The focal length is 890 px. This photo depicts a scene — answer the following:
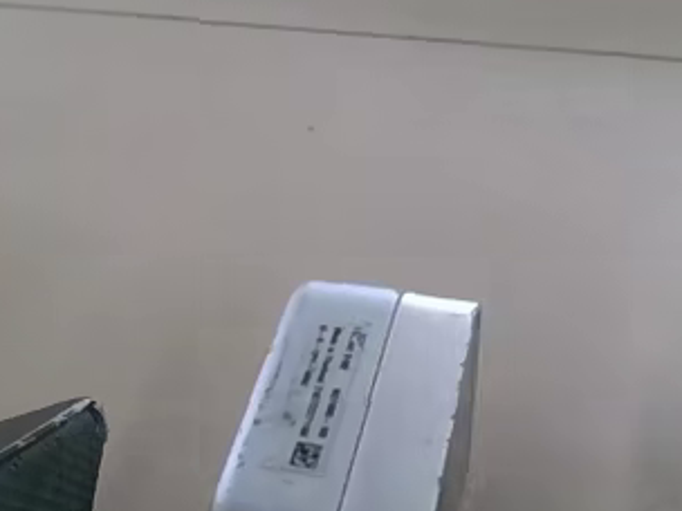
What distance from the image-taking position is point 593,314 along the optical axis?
15.7cm

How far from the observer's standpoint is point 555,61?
0.227m

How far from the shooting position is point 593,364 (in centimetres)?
14.7

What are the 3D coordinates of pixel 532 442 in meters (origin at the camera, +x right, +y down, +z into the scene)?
(0.030, 0.029, 0.135)

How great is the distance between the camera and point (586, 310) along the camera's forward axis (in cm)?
15.9

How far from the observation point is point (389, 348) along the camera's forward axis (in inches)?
4.24

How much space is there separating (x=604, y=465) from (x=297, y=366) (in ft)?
0.178

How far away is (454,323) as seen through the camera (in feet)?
0.361

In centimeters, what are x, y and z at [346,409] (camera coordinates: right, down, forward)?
(0.1, 1.8, 10.2)

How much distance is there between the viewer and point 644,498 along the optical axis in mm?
127

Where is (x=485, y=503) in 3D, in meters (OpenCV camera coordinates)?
(0.021, 0.037, 0.128)

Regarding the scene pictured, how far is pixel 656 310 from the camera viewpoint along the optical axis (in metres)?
0.158

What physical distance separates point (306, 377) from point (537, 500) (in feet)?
0.148

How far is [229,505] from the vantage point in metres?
0.095
